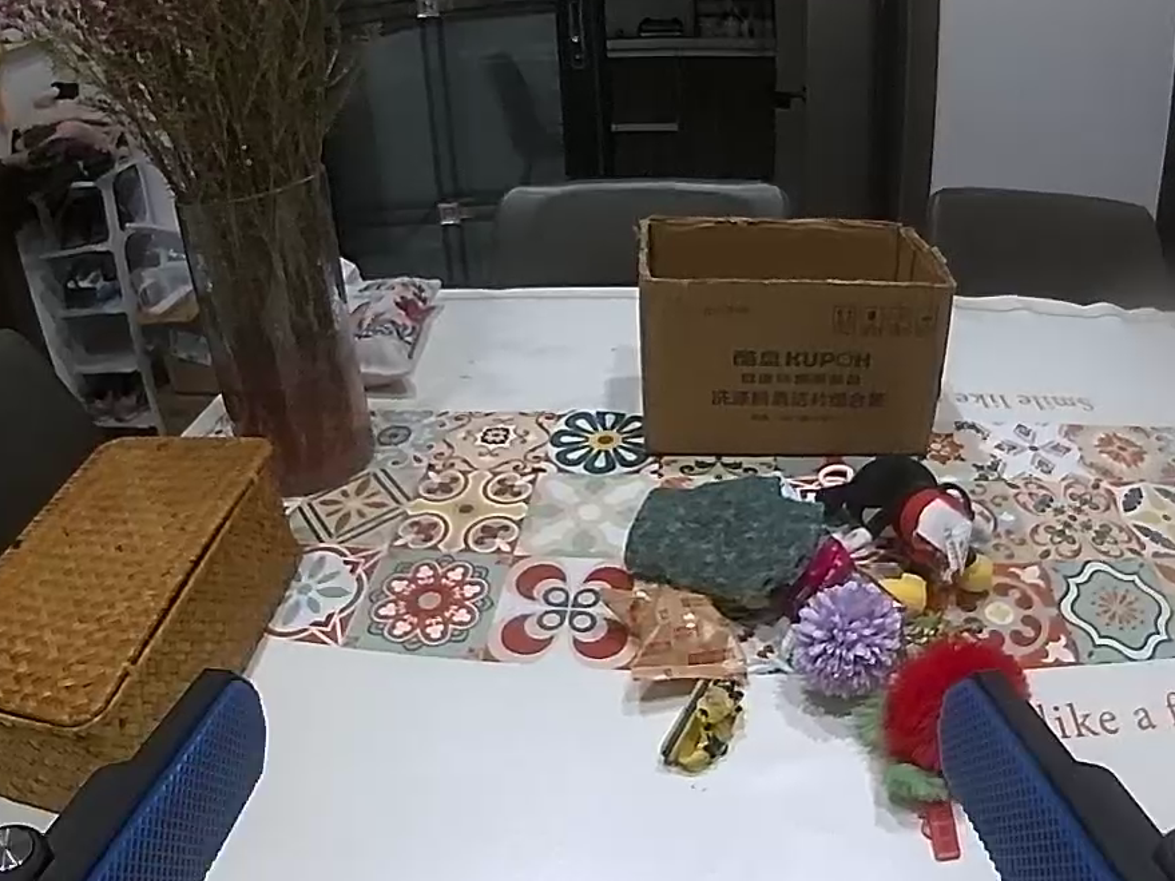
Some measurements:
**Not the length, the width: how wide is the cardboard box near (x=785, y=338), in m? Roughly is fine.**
0.23 m

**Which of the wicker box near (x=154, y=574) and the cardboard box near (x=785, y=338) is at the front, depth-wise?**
The wicker box

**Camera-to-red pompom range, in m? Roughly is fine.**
0.38 m

